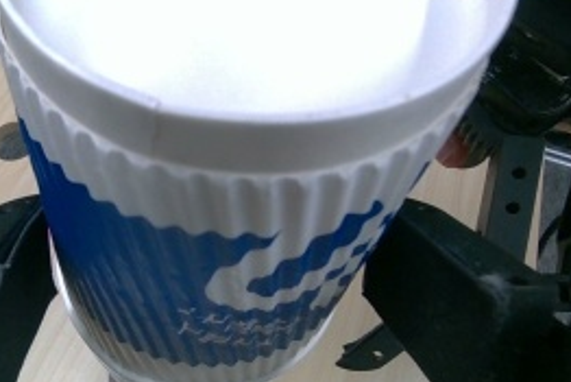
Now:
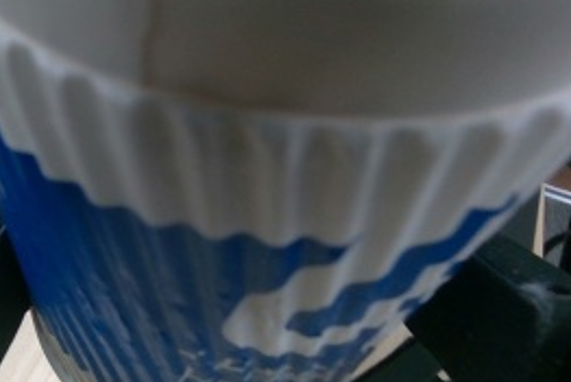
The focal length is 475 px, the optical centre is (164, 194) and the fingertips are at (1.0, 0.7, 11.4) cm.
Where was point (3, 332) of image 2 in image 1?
[29, 323]
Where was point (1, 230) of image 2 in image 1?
[26, 225]
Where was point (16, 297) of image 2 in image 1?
[39, 290]
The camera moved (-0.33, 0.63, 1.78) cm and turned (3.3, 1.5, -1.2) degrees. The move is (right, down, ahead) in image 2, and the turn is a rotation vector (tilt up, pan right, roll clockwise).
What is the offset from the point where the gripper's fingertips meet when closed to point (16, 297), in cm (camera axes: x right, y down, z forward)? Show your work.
In image 1: (39, 290)
Lens distortion: small, but there's too little parallax to triangulate reliably
Depth by eye ~ 8.6 cm
Right of the camera = (x - centre x) * depth / focal length = (16 - 164) * 8.6 / 475 = -2.7 cm
Down from the camera = (y - centre y) * depth / focal length = (297 - 194) * 8.6 / 475 = 1.9 cm
Offset = (right, down, depth) - fingertips = (-2.7, 1.9, 8.6) - (1.0, 0.7, 11.4) = (-3.7, 1.2, -2.8) cm
If I closed now, would that point be between the fingertips? maybe
